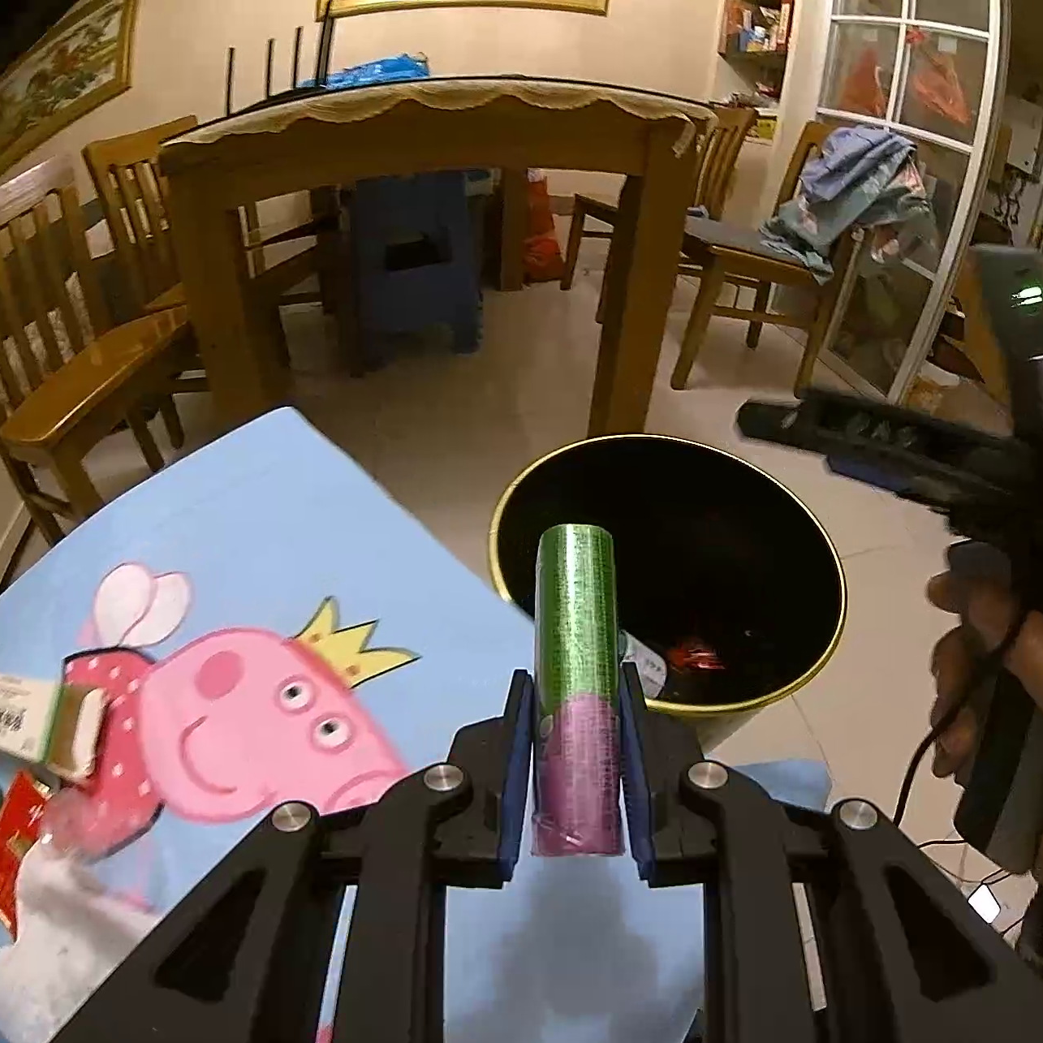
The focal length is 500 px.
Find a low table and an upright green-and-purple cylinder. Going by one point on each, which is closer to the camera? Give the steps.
Low table: at (308, 520), depth: about 27.2 cm
Upright green-and-purple cylinder: at (575, 650), depth: about 10.8 cm
Depths: 10.8 < 27.2
Answer: upright green-and-purple cylinder
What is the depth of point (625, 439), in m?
0.396
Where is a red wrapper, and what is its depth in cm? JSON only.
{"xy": [693, 654], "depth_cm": 44.9}
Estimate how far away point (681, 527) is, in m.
0.443
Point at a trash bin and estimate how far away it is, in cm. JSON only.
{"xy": [831, 553], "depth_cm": 32.8}
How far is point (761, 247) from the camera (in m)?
1.087
